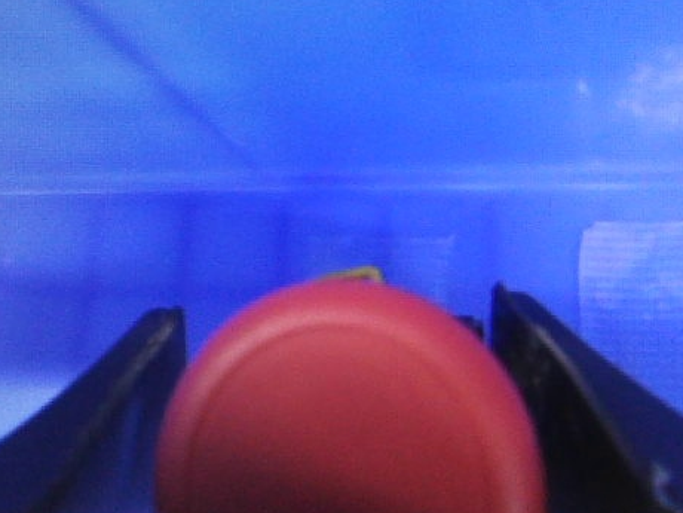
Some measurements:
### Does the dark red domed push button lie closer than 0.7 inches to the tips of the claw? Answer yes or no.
No.

